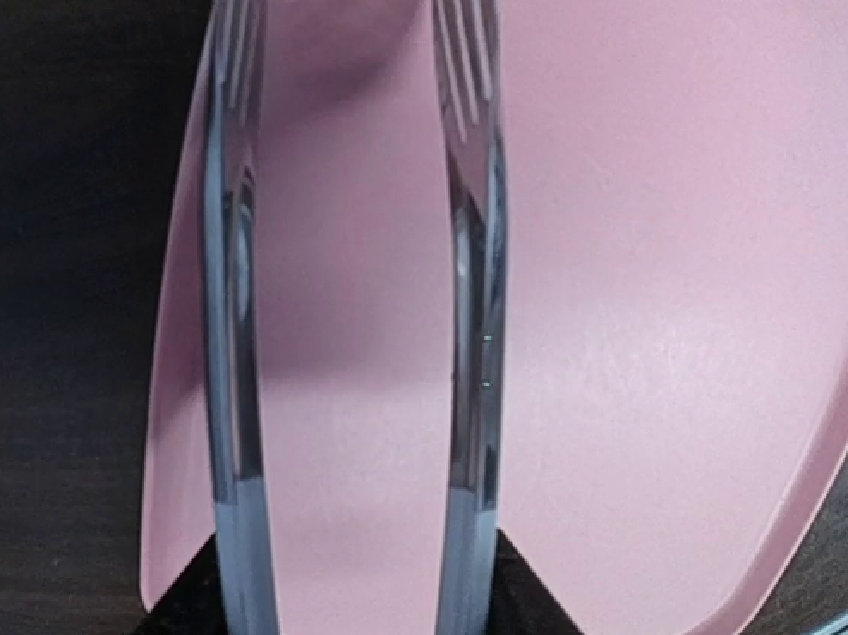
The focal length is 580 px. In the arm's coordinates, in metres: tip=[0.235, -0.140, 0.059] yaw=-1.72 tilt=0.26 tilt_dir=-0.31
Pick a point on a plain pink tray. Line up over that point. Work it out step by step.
Plain pink tray: at (697, 90)
Spot straight below the gripper: (349, 432)
Error right in the image ~ 0.091 m
Error up in the image ~ 0.089 m
Image right, in the arm's axes = (cos(yaw), sin(yaw)) = (cos(-1.72), sin(-1.72)) = (-0.149, -0.989)
Image up, in the arm's axes = (-sin(yaw), cos(yaw)) = (0.989, -0.149)
Move = error right * image right + error up * image up = 0.091 * (-0.149, -0.989) + 0.089 * (0.989, -0.149) = (0.074, -0.103) m
Target = tip + move = (0.235, -0.140) + (0.074, -0.103) = (0.309, -0.243) m
Length of the move = sqrt(0.074**2 + (-0.103)**2) = 0.127 m
Lined up before the move (within 0.02 m)? 0.127 >= 0.02, so no
